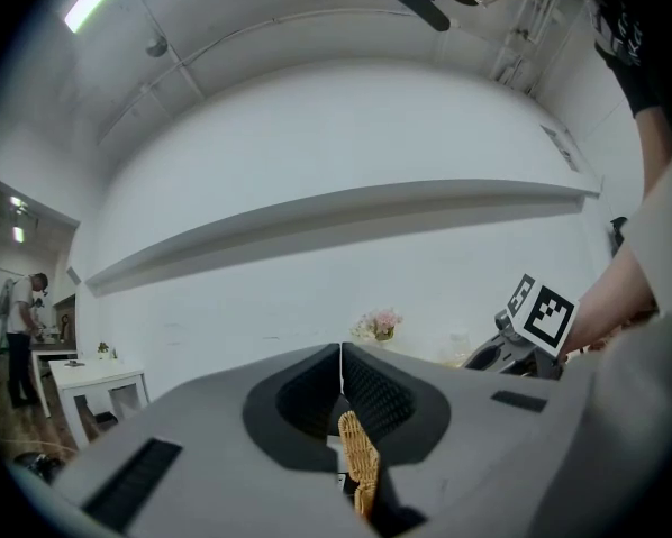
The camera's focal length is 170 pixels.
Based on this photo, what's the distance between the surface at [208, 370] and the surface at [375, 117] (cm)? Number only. 150
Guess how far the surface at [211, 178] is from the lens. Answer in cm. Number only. 66
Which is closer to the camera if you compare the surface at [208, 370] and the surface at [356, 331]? surface at [356, 331]
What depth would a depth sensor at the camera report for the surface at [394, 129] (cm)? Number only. 63
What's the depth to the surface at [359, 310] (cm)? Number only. 66
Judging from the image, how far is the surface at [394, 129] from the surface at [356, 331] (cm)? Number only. 89
